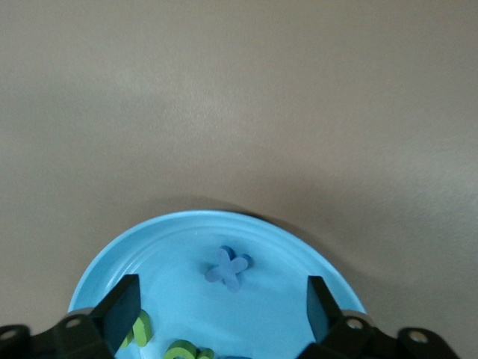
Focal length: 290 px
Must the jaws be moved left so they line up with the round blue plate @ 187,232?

Yes

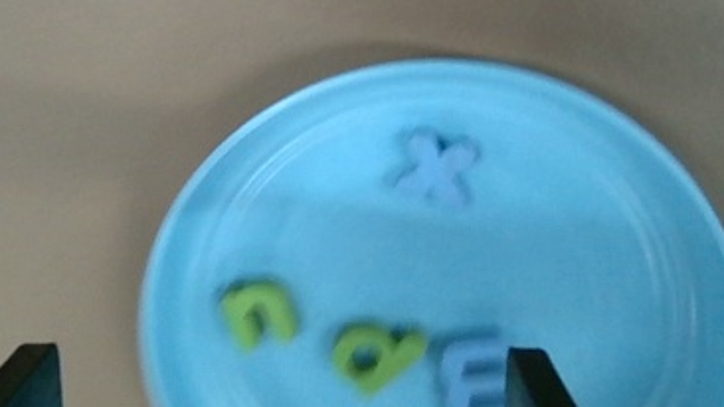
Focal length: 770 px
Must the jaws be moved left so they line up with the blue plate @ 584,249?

No

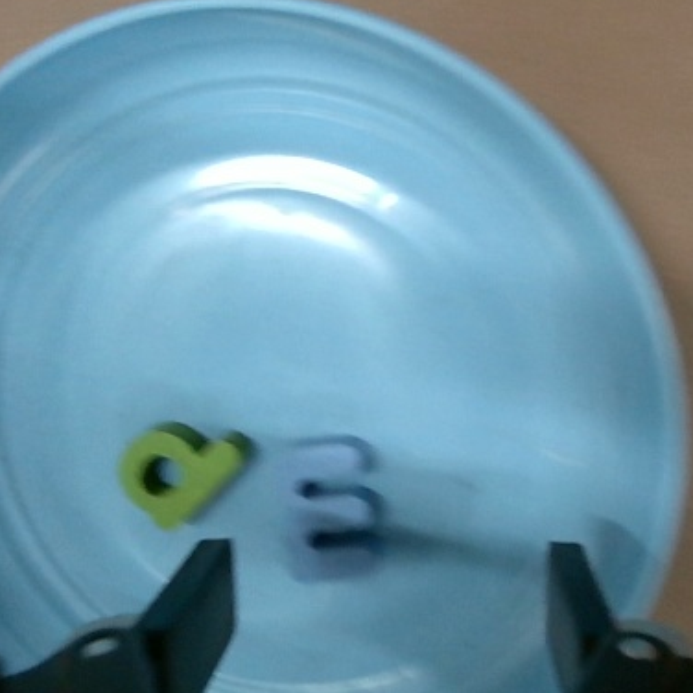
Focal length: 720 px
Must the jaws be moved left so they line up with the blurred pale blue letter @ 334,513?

Yes

